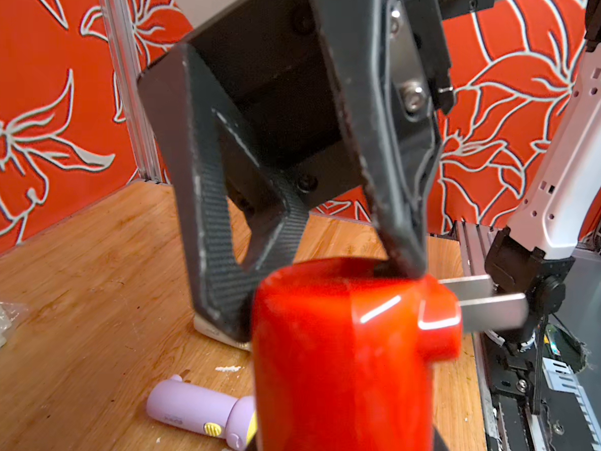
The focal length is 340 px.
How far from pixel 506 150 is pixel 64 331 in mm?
762

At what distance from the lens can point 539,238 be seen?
1.099ft

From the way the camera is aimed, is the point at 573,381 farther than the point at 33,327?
No

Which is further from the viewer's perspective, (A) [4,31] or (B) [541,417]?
(A) [4,31]

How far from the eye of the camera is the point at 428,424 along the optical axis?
0.059 meters

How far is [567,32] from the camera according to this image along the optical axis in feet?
1.725

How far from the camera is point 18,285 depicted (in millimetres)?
530

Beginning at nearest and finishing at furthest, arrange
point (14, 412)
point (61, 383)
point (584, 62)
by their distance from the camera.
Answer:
point (584, 62)
point (14, 412)
point (61, 383)

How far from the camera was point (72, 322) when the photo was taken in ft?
1.542

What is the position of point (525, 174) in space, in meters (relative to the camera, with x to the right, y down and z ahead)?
(0.457, -0.097, 0.639)

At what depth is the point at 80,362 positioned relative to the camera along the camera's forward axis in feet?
1.371

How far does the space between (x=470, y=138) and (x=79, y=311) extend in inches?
27.38

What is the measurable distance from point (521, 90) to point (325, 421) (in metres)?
0.709

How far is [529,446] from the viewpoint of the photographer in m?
0.319

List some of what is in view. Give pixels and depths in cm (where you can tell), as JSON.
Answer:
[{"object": "flashlight", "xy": [345, 399], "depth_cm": 5.4}, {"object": "plug", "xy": [489, 304]}]

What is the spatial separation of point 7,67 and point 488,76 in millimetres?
781

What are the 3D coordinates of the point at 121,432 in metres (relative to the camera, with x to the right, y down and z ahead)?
(-0.171, 0.190, 0.348)

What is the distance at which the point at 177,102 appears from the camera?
9.2cm
